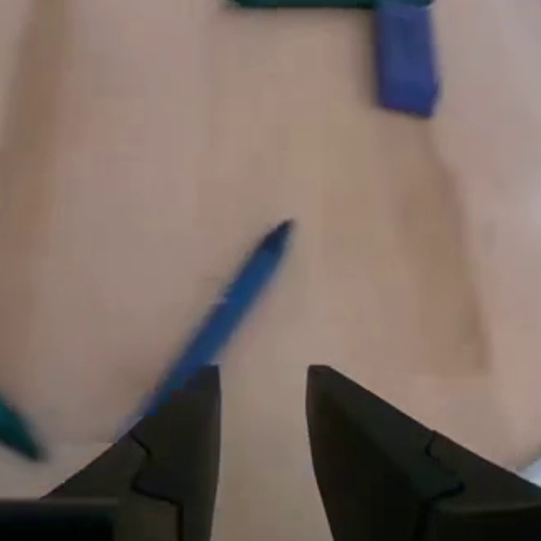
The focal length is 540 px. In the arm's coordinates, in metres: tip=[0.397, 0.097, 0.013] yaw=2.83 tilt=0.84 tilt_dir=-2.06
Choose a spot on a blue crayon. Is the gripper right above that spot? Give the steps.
Blue crayon: pixel (216, 324)
Where the gripper would land: (244, 414)
Gap right in the picture ~ -0.009 m
Gap up in the picture ~ 0.020 m
Picture right, in the arm's axes = (cos(yaw), sin(yaw)) = (cos(2.83), sin(2.83)) = (-0.952, 0.307)
Picture up, in the arm's axes = (-sin(yaw), cos(yaw)) = (-0.307, -0.952)
Move = gap right * picture right + gap up * picture up = -0.009 * (-0.952, 0.307) + 0.020 * (-0.307, -0.952) = (0.002, -0.022) m
New position = tip + move = (0.397, 0.097) + (0.002, -0.022) = (0.399, 0.075) m
Distance to move = sqrt(0.002**2 + (-0.022)**2) = 0.022 m
Lined up (within 0.02 m)? 0.022 >= 0.02, so no
